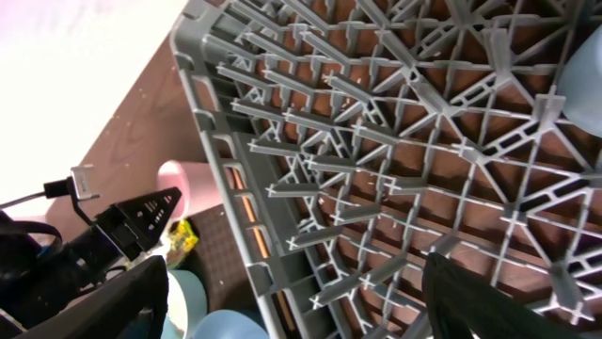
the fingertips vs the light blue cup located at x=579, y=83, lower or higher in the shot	lower
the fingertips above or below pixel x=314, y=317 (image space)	above
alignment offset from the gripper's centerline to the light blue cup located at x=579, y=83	6.4 in right; 1.7 in up
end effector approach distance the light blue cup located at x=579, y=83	4.3 in
